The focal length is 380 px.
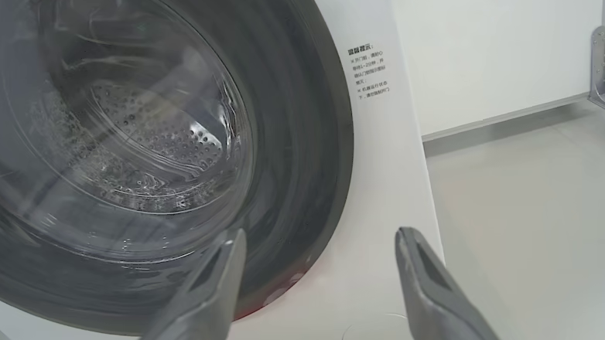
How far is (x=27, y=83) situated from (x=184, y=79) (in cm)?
16.2

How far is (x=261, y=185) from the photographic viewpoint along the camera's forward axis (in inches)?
17.11

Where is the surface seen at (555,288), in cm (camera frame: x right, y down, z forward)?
(43.9, 20.2, 60.2)

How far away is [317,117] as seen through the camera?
0.38 m

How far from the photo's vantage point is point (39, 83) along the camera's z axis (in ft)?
1.41

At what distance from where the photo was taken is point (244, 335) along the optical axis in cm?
52.3

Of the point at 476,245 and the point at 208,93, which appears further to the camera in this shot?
the point at 476,245

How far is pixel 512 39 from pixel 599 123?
362mm

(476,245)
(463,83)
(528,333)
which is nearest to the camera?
(528,333)

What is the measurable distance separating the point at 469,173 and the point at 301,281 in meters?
0.71

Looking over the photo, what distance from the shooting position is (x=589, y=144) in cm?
93.3

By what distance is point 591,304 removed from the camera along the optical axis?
1.807 ft

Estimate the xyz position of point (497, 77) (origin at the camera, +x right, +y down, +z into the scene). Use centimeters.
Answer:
(50.2, -23.7, 98.6)

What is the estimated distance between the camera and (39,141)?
0.46 metres

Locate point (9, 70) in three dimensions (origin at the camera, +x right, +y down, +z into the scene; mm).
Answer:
(-291, -97, 418)

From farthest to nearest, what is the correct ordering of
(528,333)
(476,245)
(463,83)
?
(463,83) → (476,245) → (528,333)

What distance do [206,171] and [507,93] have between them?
34.01 inches

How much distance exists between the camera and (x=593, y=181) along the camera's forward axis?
2.646ft

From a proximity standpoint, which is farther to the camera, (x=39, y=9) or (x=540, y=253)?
(x=540, y=253)

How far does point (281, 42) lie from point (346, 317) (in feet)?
1.19

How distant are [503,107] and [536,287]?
559mm

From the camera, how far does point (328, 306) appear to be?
0.50 metres

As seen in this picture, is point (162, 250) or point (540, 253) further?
point (540, 253)
